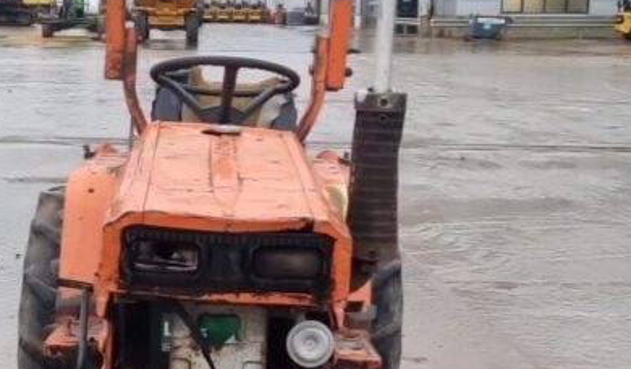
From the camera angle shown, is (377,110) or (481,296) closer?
(377,110)

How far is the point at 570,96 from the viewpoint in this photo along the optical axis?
2221 cm

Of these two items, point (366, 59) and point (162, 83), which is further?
point (366, 59)

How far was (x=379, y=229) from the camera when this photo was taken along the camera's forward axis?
3.21 meters

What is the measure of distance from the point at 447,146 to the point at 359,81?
10.8m

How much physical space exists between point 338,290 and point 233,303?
0.26 m

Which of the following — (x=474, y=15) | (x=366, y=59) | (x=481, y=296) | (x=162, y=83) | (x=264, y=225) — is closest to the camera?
(x=264, y=225)

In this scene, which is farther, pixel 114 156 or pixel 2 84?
pixel 2 84

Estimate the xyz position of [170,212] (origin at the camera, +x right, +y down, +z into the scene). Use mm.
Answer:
(-340, 66, 2937)

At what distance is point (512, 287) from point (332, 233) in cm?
511

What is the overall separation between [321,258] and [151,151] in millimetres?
831

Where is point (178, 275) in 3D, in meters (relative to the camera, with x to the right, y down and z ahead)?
(-0.32, 0.22, 2.96)

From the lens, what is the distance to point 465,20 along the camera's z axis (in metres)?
48.2

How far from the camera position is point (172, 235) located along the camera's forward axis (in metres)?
2.95

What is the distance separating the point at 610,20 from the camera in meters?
48.9

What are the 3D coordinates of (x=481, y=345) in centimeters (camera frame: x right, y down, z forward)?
(85, 83, 655)

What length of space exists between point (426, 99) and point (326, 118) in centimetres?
382

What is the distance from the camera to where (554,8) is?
48.9 meters

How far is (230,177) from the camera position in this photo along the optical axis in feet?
10.9

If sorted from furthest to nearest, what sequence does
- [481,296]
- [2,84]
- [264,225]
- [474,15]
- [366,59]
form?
[474,15], [366,59], [2,84], [481,296], [264,225]

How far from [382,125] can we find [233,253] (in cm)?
53

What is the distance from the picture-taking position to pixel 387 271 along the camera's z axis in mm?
4414

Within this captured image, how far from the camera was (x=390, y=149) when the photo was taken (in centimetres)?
323
